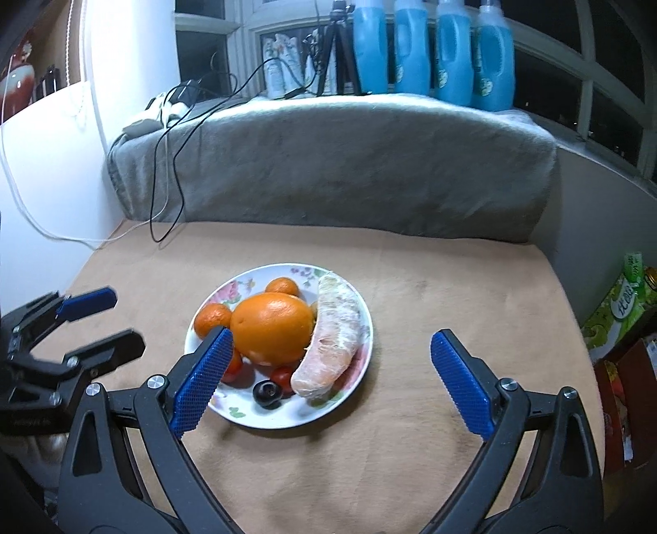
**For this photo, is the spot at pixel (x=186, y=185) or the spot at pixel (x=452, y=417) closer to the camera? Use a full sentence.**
Between the spot at pixel (x=186, y=185) and the spot at pixel (x=452, y=417), the one more in the foreground is the spot at pixel (x=452, y=417).

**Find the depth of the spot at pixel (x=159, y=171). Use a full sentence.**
The scene depth at the spot at pixel (x=159, y=171) is 378 mm.

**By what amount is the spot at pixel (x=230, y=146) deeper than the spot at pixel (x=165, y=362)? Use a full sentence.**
The range offset of the spot at pixel (x=230, y=146) beyond the spot at pixel (x=165, y=362) is 109 mm.

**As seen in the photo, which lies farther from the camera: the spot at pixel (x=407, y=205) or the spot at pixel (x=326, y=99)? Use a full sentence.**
Between the spot at pixel (x=407, y=205) and the spot at pixel (x=326, y=99), the greater distance from the camera belongs to the spot at pixel (x=407, y=205).

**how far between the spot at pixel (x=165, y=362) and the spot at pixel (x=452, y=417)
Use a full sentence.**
The spot at pixel (x=165, y=362) and the spot at pixel (x=452, y=417) sit about 286 mm from each other.

